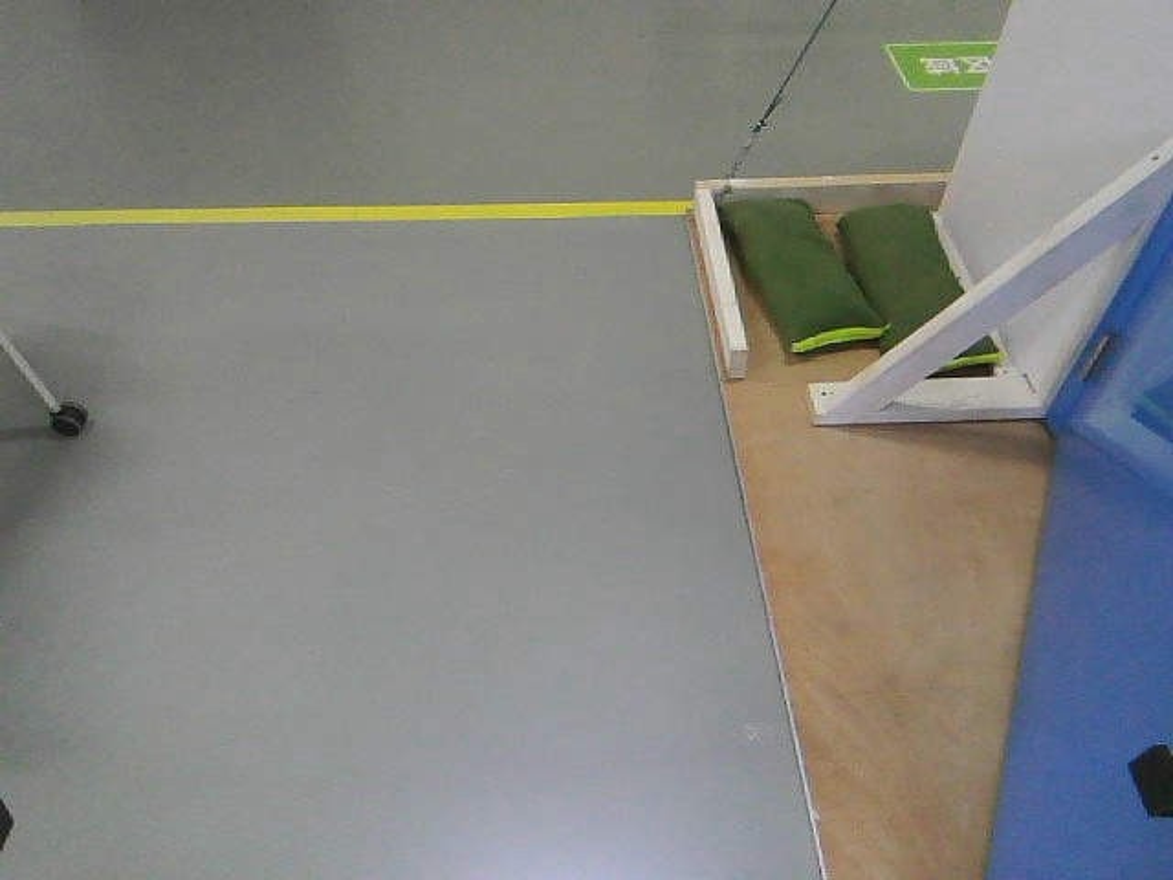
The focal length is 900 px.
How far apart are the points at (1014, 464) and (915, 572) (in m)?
0.317
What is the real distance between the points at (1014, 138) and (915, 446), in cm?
59.8
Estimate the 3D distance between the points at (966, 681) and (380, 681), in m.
0.881
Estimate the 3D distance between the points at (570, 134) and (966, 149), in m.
1.021
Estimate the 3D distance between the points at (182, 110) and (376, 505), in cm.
155.6
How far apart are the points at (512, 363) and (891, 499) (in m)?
0.763
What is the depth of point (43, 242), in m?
2.012
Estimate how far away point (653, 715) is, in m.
1.338
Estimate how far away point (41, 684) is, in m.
1.369
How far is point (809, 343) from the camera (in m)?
1.745
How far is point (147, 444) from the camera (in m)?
1.708
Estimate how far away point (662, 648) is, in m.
1.394
